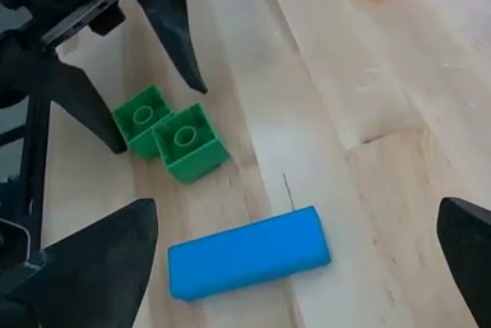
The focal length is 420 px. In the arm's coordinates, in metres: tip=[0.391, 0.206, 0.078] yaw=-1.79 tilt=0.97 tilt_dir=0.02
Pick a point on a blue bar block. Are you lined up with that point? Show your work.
Blue bar block: at (251, 254)
Spot straight below the gripper: (360, 296)
Error right in the picture ≈ -0.044 m
Error up in the picture ≈ 0.019 m
Picture right, in the arm's axes = (cos(yaw), sin(yaw)) = (cos(-1.79), sin(-1.79)) = (-0.217, -0.976)
Picture up, in the arm's axes = (-sin(yaw), cos(yaw)) = (0.976, -0.217)
Move = error right × picture right + error up × picture up = -0.044 × (-0.217, -0.976) + 0.019 × (0.976, -0.217) = (0.028, 0.039) m
Target = tip + move = (0.391, 0.206) + (0.028, 0.039) = (0.419, 0.245) m
Distance to move = √(0.028² + 0.039²) = 0.048 m
Lined up (within 0.02 m)? 0.048 ≥ 0.02, so no
